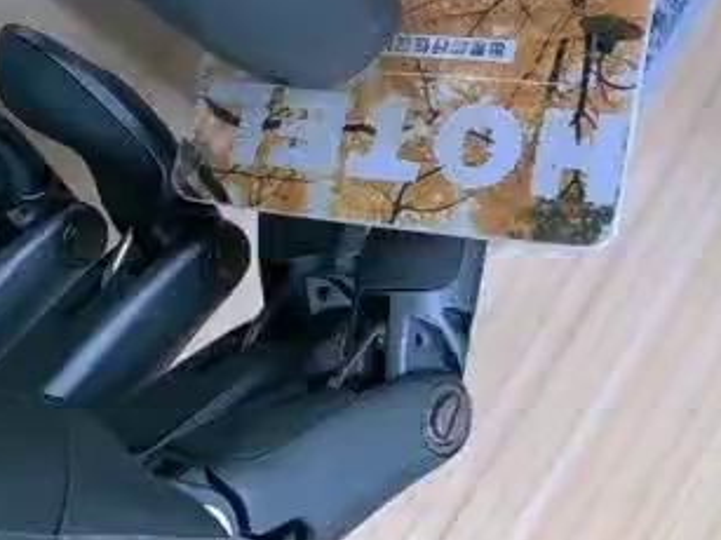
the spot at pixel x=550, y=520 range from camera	23 centimetres
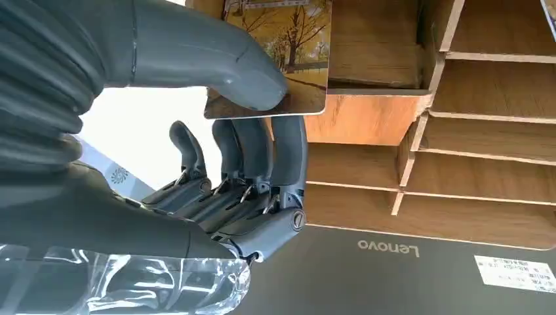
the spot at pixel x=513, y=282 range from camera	26 centimetres
